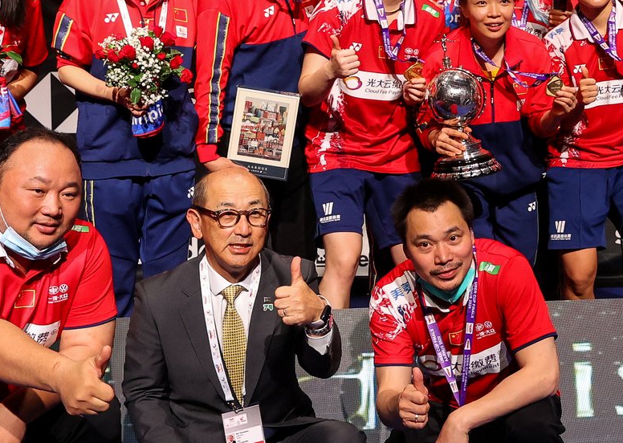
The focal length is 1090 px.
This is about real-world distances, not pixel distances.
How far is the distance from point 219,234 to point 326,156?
1.32 meters

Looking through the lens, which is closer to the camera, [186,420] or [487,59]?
[186,420]

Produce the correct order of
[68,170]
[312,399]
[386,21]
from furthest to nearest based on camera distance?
[386,21]
[312,399]
[68,170]

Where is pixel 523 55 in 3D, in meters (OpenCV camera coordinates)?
(0.87, -0.68, 4.39)

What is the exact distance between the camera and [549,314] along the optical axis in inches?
137

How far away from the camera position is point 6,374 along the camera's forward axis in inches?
108

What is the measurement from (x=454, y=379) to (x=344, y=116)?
4.69 feet

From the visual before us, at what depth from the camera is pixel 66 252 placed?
10.2 ft

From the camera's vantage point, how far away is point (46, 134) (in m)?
3.07

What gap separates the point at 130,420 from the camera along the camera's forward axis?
3282 millimetres

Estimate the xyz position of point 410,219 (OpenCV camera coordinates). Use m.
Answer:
(0.29, -0.01, 3.18)

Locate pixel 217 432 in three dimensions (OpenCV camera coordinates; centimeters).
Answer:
(-27, 61, 320)

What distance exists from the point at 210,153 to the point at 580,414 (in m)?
1.70

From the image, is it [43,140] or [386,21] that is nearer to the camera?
[43,140]

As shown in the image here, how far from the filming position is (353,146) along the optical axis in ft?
14.4

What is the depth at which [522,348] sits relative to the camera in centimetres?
320

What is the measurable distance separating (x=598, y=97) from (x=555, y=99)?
40 centimetres

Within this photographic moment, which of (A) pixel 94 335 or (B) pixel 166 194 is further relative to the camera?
(B) pixel 166 194

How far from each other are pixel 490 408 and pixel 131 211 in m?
1.76

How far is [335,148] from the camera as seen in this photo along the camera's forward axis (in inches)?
173

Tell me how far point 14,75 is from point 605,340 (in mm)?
2327

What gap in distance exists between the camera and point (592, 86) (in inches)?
174

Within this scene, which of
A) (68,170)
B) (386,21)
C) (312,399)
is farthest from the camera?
(386,21)
